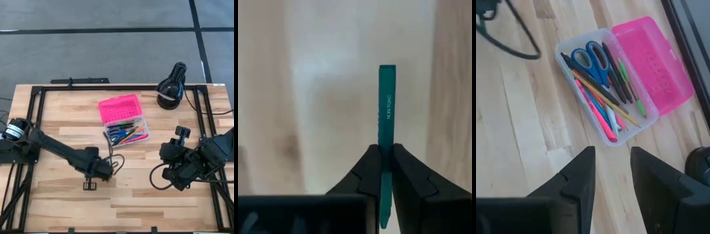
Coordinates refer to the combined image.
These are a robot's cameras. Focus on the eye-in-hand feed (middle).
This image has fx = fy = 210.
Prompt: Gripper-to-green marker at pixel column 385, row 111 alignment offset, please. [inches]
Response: Left: 0.1 inches, up: 1.1 inches

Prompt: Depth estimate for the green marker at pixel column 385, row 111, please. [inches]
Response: About 3.6 inches

